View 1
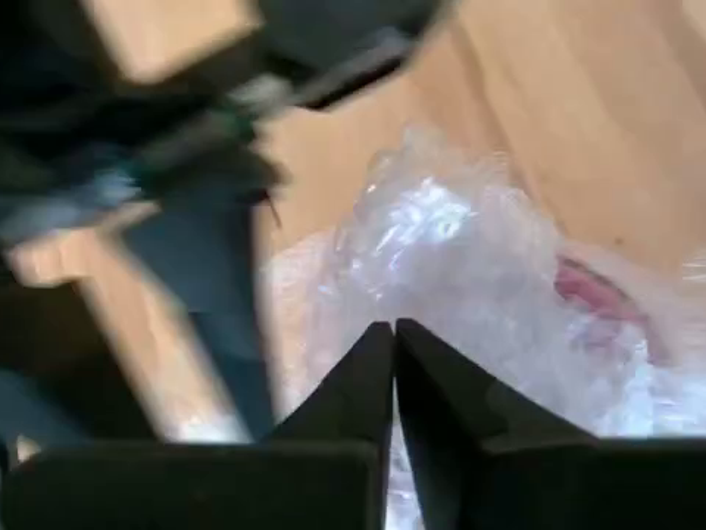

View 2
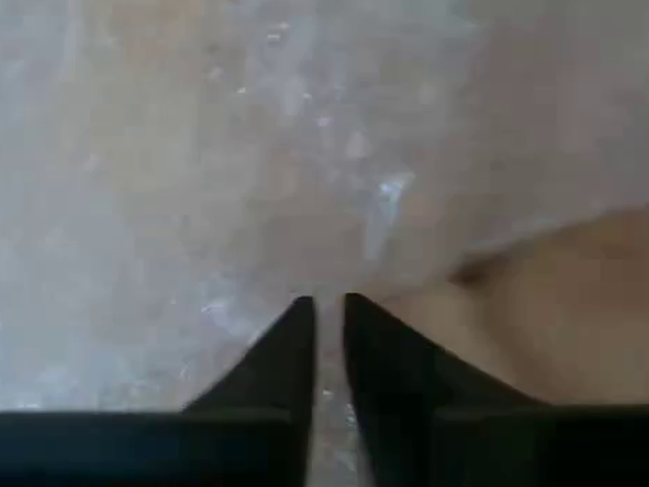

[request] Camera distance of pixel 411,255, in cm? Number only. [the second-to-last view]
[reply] 24.2
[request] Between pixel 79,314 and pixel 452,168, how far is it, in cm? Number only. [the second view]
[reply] 11.8
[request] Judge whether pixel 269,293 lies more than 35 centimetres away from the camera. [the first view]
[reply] No.
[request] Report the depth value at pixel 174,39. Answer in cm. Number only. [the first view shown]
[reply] 28.6
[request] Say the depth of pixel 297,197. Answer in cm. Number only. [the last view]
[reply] 12.9
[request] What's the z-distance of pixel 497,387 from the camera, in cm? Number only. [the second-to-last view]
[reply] 7.3
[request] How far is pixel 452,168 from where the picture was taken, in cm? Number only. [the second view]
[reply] 12.0
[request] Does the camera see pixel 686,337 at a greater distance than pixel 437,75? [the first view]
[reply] No.
